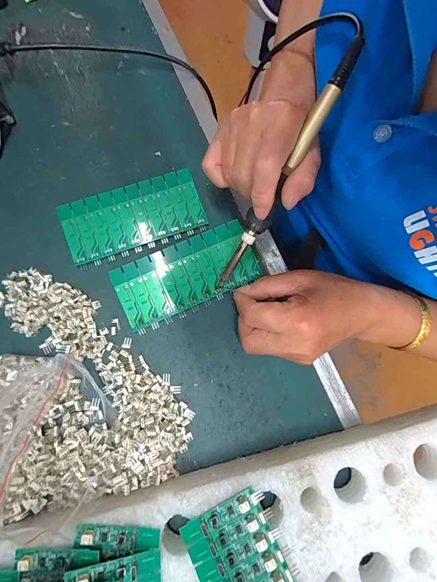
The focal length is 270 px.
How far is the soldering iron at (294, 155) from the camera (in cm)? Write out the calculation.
Opposite edges: (359, 22), (216, 289)
Actual span across the line of sight ~ 24.9 cm
Span in the image = sqrt((359 - 216)**2 + (289 - 22)**2) = 303 px
Depth = focal length * actual span / span in the image = 270 * 24.9 / 303 = 22.2 cm
